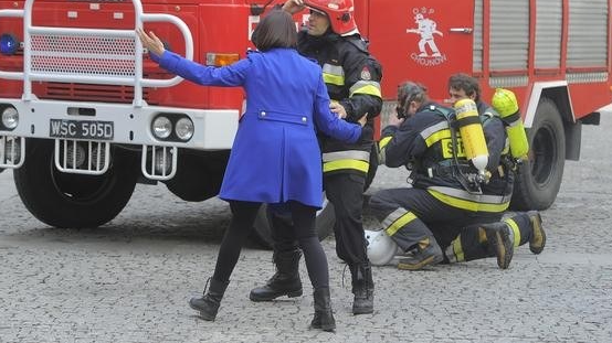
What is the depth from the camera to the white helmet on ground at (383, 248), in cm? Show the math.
Opposite edges: (381, 229), (381, 266)
Actual span across the view ≈ 23.8 cm
Span in the image = 266 - 229 = 37 px
Focal length ≈ 1730 px
Distance from the camera = focal length * actual span / span in the image = 1730 * 23.8 / 37 = 1112.8 cm
